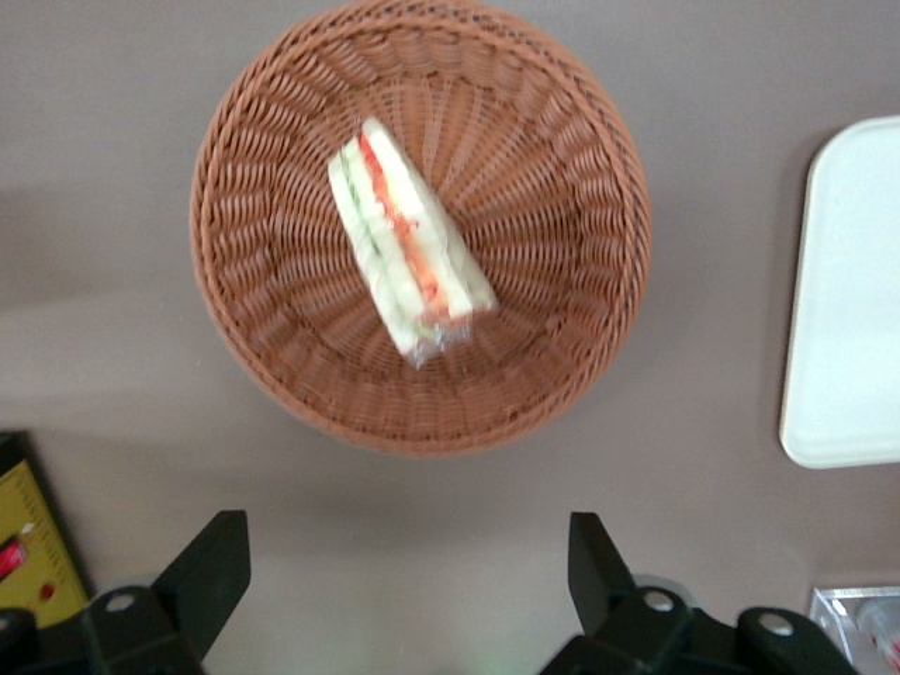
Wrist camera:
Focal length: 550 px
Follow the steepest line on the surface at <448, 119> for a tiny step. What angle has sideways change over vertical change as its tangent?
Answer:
87 deg
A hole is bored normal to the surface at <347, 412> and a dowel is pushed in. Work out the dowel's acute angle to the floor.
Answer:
31 deg
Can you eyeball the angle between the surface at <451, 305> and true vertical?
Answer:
68 deg
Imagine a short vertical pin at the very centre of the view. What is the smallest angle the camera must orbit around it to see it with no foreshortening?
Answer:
69 deg
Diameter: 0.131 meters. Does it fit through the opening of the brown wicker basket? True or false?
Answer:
True
